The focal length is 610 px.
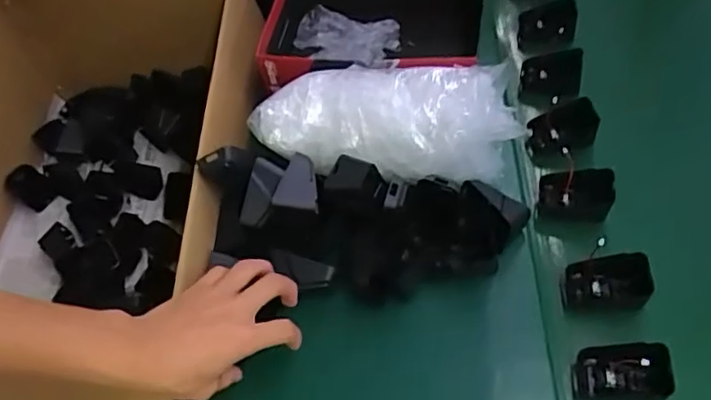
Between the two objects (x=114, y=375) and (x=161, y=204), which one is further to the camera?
(x=161, y=204)

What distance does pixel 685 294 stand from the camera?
2.141 feet

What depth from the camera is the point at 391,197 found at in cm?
55.2

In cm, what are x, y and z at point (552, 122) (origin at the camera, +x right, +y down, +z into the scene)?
(21.3, -8.5, 66.1)

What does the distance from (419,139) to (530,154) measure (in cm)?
17.3

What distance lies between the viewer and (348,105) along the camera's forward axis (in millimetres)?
567

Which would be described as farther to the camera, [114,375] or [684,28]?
[684,28]

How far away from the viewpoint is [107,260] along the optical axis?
80.1 cm

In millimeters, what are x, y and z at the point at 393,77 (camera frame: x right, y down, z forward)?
(36, -116, 576)

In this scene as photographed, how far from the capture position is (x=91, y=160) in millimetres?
905

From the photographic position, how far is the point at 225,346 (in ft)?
1.456

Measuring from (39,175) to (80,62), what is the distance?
190 millimetres

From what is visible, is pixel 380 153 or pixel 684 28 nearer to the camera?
pixel 380 153

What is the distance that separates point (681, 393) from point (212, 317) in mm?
540

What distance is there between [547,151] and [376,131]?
0.688 ft

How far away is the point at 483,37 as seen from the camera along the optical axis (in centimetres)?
86.5

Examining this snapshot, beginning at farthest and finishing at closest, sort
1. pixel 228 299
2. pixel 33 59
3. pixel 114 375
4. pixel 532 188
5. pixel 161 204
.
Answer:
pixel 33 59, pixel 161 204, pixel 532 188, pixel 228 299, pixel 114 375

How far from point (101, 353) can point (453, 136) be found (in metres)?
0.344

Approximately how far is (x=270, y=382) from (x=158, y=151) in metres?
0.491

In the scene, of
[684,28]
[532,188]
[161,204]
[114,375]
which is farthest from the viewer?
[684,28]

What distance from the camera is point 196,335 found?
0.447 m

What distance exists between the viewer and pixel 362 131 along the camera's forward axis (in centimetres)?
56.8

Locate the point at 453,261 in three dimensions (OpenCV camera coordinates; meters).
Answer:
(0.092, 0.058, 0.570)
